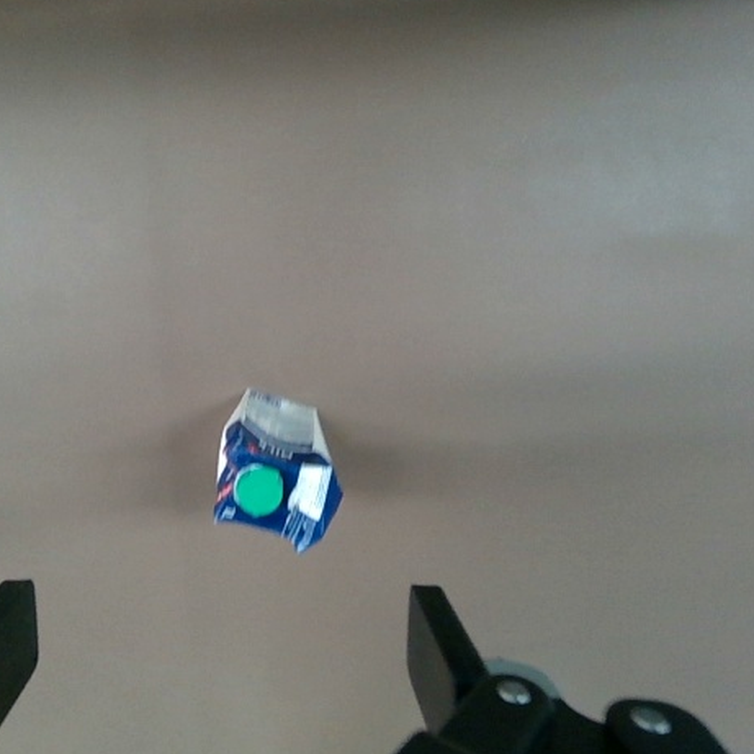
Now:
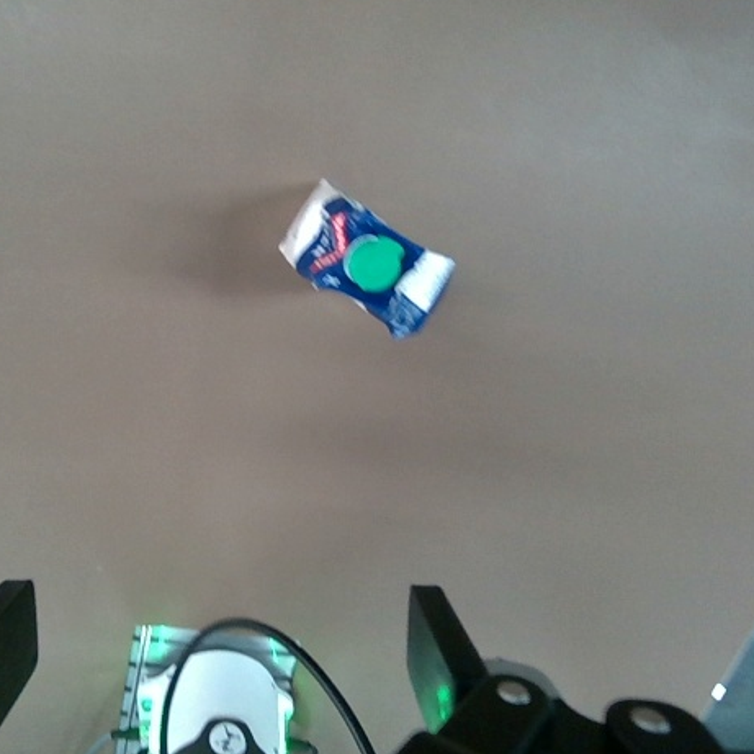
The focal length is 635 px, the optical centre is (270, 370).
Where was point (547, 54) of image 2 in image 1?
[410, 227]
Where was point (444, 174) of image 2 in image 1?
[354, 353]
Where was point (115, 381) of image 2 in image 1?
[112, 616]
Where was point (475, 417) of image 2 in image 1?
[470, 566]
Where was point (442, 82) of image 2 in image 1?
[324, 278]
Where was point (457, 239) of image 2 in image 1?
[388, 405]
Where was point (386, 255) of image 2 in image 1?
[265, 482]
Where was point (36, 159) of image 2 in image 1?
out of view
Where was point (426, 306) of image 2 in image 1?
[317, 514]
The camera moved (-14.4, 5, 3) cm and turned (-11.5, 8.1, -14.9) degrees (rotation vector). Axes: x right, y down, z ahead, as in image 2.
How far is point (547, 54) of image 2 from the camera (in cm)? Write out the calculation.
In image 1: (410, 227)
Lens distortion: small
With the camera's turn undone = (410, 227) rotated by (11.5, -8.1, 14.9) degrees = (374, 124)
Disparity in x = 374 - 547 = -173 px
Pixels from centre = 374 - 270 = 104 px
Depth = (focal length * move right - pixels from centre * move ahead) / disparity = (635 * (-14.4) - 104 * 3) / (-173) = (-9144 - 312) / (-173) = -9456 / (-173) = 54.7 cm
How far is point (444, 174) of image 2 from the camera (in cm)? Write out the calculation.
In image 1: (354, 353)
Lens distortion: small
With the camera's turn undone = (354, 353) rotated by (11.5, -8.1, 14.9) degrees = (284, 236)
Disparity in x = 284 - 444 = -160 px
Pixels from centre = 284 - 270 = 14 px
Depth = (focal length * move right - pixels from centre * move ahead) / disparity = (635 * (-14.4) - 14 * 3) / (-160) = (-9144 - 42) / (-160) = -9186 / (-160) = 57.4 cm
